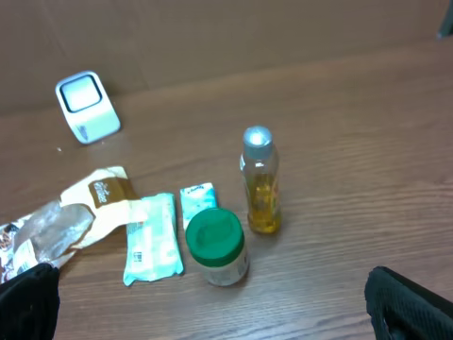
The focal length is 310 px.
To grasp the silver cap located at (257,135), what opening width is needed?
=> 3 cm
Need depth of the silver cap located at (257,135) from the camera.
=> 32 cm
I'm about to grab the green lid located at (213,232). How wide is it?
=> 6 cm
